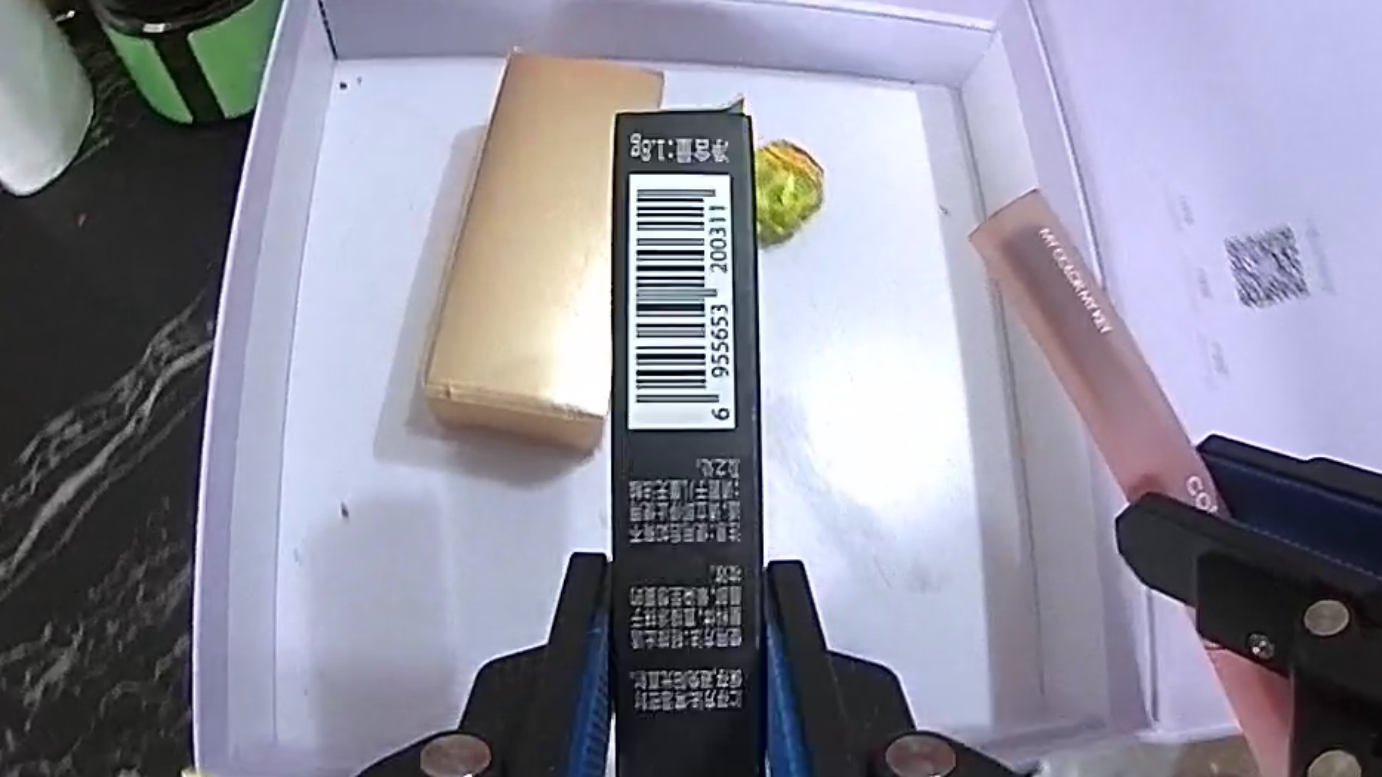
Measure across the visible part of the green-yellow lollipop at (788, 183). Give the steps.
Actual span: about 2.8 cm
Edges: (787, 140), (791, 236)
Span in pixels = sqrt((791 - 787)^2 + (236 - 140)^2) = 96 px
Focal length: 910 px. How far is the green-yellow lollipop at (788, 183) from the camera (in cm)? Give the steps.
Distance = focal length * actual span / span in pixels = 910 * 2.8 / 96 = 26.5 cm
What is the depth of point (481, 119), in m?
0.271
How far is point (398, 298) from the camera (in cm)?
24.9
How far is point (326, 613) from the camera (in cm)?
21.8
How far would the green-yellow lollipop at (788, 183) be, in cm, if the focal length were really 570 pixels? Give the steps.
Distance = focal length * actual span / span in pixels = 570 * 2.8 / 96 = 16.6 cm
